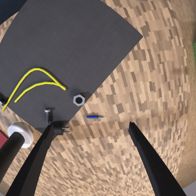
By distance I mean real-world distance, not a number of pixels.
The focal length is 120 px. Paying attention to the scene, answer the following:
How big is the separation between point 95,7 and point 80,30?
0.214 feet

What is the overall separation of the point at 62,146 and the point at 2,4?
2.394ft

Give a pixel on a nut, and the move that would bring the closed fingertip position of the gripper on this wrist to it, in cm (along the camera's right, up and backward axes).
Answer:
(77,102), offset (-4.2, 1.9, -16.4)

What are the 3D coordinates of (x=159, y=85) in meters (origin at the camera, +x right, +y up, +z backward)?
(0.160, 0.031, -0.276)

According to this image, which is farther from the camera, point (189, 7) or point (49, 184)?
point (189, 7)

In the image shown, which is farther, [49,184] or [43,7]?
[49,184]

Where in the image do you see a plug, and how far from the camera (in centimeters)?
[94,117], 28.9 centimeters

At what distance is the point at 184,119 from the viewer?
1.053 ft

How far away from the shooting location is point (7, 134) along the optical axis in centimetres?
30.7

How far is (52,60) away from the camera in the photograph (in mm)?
242

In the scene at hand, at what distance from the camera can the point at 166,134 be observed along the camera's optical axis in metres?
0.336

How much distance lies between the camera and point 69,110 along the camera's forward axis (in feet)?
0.936

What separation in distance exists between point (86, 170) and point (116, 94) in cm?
30.5

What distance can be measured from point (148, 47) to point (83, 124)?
9.97 inches

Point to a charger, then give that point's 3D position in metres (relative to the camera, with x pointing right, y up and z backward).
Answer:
(59, 128), at (-0.092, -0.074, -0.267)

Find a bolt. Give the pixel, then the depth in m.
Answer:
[47, 115], 0.277 m

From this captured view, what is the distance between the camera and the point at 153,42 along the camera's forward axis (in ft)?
0.782

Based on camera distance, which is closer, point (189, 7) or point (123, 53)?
point (123, 53)

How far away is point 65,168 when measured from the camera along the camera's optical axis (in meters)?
0.366

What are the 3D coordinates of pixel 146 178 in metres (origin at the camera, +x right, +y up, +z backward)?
(0.232, -0.375, -0.426)

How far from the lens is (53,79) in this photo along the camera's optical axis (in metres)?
0.251
